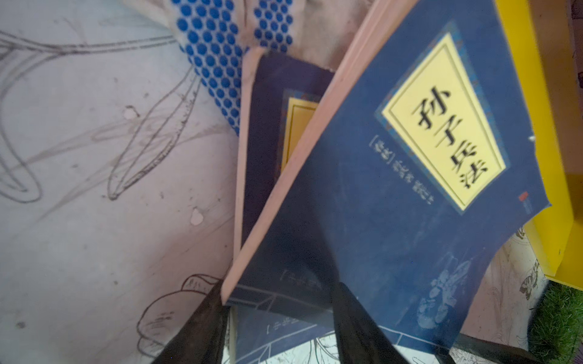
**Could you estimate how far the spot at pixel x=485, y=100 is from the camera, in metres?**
In this image, the depth of the spot at pixel x=485, y=100 is roughly 0.087 metres.

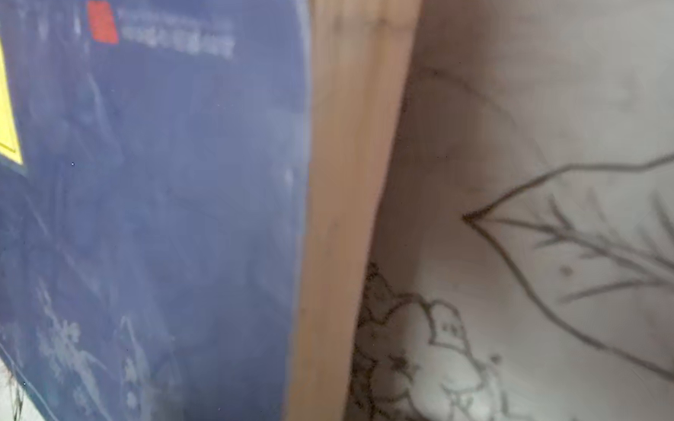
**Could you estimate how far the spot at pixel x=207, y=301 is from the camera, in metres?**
In this image, the depth of the spot at pixel x=207, y=301 is roughly 0.076 metres.

